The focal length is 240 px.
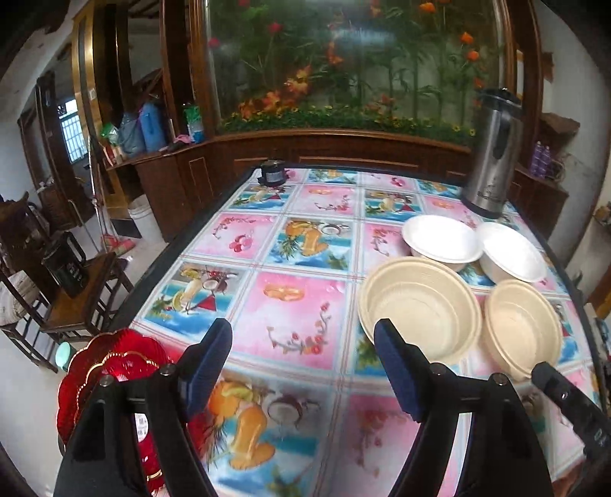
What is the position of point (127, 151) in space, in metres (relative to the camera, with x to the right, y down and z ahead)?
(-1.274, -0.781, 1.225)

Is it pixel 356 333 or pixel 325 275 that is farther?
pixel 325 275

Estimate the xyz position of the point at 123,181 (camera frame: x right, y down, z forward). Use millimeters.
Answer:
(-1508, -657, 1478)

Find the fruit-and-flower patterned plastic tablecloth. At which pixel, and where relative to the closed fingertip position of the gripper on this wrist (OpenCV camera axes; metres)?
(290, 306), offset (-0.015, 0.024, 0.160)

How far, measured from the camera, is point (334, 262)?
34.5 cm

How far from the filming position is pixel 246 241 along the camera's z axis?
395 mm

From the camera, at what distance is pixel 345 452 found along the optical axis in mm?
156

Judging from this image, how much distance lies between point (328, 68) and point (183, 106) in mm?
858

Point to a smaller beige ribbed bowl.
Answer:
[523,325]

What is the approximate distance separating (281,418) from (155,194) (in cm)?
168.0

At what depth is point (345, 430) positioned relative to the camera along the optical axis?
0.570 feet

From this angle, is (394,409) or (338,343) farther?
(338,343)

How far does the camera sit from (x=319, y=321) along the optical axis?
0.890 feet

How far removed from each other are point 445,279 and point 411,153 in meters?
1.097

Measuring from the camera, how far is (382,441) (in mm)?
160

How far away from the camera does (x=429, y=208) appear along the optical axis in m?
0.454

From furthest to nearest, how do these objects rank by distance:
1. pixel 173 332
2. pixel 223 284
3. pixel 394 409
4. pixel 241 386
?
pixel 223 284 → pixel 173 332 → pixel 241 386 → pixel 394 409

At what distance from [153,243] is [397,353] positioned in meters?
2.051

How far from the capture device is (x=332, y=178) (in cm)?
57.3
